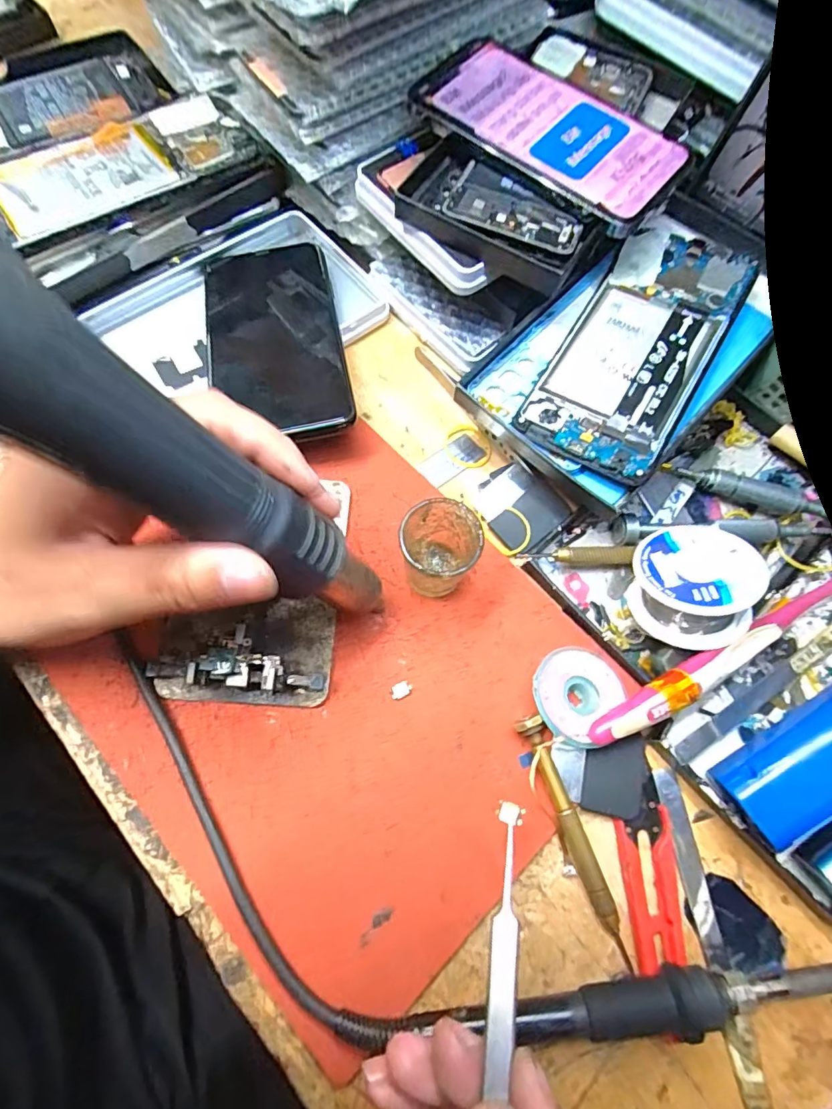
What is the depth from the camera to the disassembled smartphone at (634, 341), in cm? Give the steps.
Edges: (696, 237), (574, 462)
Physical size across the view ≈ 13.2 cm
Size in pixels = √((696 - 574)² + (462 - 237)²) = 256 px
Focal length ≈ 510 px
Distance from the camera = focal length · physical size / size in pixels = 510 · 13.2 / 256 = 26.3 cm
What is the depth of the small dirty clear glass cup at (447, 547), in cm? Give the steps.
Edges: (440, 496), (440, 598)
Physical size across the view ≈ 4.9 cm
Size in pixels = 598 - 496 = 102 px
Distance from the camera = focal length · physical size / size in pixels = 510 · 4.9 / 102 = 24.5 cm
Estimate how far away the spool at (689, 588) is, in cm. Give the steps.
Edges: (626, 589), (768, 589)
Physical size across the view ≈ 6.8 cm
Size in pixels = 768 - 626 = 142 px
Distance from the camera = focal length · physical size / size in pixels = 510 · 6.8 / 142 = 24.4 cm
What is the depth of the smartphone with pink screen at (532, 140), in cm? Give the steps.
Edges: (442, 63), (662, 194)
Physical size across the view ≈ 13.1 cm
Size in pixels = √((662 - 442)² + (194 - 63)²) = 256 px
Distance from the camera = focal length · physical size / size in pixels = 510 · 13.1 / 256 = 26.1 cm
